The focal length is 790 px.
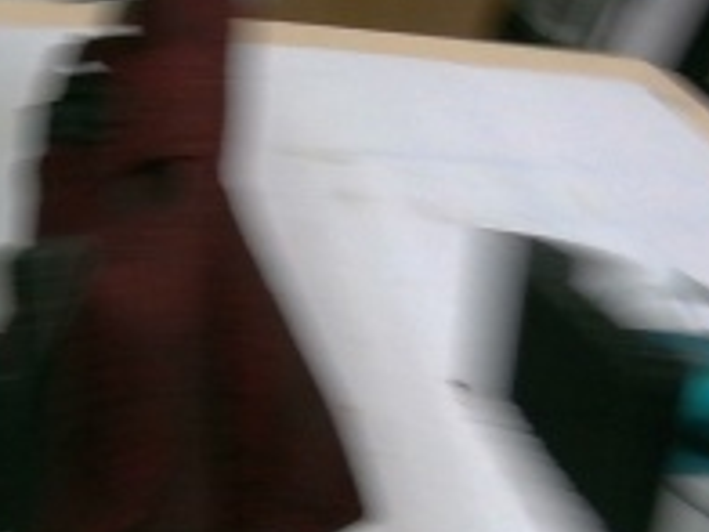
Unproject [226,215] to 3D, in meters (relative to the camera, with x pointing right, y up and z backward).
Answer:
(-0.017, 0.007, -0.101)

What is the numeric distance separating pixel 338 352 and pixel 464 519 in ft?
0.26

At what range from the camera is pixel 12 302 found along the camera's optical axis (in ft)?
0.22

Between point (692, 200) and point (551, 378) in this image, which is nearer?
point (551, 378)

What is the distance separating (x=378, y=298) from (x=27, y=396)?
0.28m

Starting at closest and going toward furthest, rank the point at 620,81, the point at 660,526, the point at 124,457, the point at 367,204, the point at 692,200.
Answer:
1. the point at 660,526
2. the point at 124,457
3. the point at 367,204
4. the point at 692,200
5. the point at 620,81

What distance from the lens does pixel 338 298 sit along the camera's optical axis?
0.34 meters

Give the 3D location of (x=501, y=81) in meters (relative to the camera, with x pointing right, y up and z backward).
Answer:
(0.096, 0.126, -0.565)

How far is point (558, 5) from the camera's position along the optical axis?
233.4 centimetres

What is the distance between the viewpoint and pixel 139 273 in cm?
9.5

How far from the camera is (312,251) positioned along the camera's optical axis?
1.170 ft

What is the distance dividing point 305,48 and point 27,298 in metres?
0.49

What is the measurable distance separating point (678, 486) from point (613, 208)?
15.71 inches

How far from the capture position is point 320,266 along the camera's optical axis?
1.142 feet

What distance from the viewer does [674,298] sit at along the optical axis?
0.39m

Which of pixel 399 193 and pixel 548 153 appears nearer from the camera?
pixel 399 193

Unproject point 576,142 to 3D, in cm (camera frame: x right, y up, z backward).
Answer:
(13.0, 7.4, -50.9)

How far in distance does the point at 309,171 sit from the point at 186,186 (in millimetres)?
314

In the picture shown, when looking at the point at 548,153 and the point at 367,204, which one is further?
the point at 548,153

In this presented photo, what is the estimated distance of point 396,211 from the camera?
39.9 cm

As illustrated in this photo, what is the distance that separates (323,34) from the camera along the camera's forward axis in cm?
56.5

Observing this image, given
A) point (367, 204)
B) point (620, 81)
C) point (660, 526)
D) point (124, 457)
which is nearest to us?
point (660, 526)

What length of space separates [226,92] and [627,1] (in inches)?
56.64
